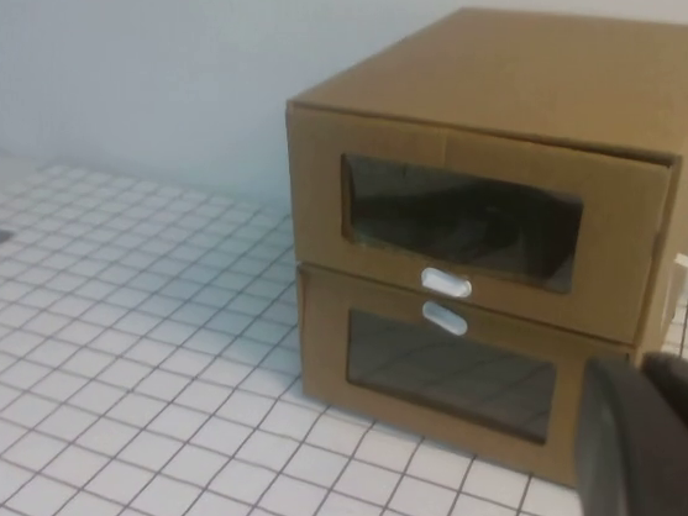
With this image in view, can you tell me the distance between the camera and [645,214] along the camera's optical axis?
459 millimetres

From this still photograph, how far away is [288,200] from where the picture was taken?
3.453ft

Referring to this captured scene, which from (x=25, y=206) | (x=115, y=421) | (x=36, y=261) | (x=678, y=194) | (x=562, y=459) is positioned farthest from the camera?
(x=25, y=206)

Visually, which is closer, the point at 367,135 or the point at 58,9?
the point at 367,135

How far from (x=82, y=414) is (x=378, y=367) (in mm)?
283

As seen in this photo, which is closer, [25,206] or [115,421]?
[115,421]

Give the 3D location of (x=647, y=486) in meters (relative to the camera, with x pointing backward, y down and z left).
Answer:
(-0.077, 0.024, -0.031)

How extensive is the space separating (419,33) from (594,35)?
0.533 ft

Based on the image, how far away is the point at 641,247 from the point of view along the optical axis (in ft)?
1.541

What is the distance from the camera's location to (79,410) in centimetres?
69.7

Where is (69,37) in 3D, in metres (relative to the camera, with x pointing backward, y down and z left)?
(-1.119, -0.326, 0.405)

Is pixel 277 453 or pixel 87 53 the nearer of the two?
pixel 277 453

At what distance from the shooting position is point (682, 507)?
73 millimetres

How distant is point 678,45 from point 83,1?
803 mm

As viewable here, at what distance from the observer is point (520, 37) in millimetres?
698

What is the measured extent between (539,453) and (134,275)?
1.787 ft

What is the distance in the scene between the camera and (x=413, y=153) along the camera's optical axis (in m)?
0.521

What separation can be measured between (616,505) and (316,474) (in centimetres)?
53.5

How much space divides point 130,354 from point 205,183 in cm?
40.8

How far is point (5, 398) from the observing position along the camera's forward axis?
0.721 m

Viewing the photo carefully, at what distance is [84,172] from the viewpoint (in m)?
1.232

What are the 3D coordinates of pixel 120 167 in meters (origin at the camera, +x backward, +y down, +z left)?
(-1.197, -0.145, 0.356)

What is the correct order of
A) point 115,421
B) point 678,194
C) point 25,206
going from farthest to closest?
point 25,206 → point 115,421 → point 678,194
